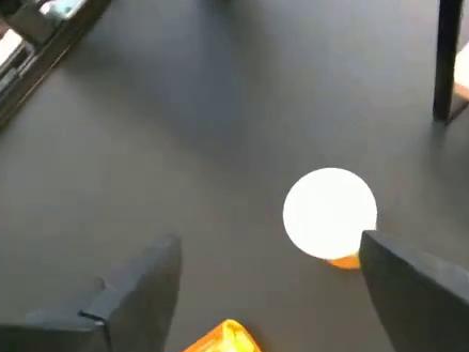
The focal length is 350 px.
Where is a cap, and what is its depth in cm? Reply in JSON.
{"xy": [330, 212], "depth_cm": 17.1}
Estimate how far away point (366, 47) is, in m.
0.274
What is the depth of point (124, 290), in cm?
7.0
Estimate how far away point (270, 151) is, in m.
0.278
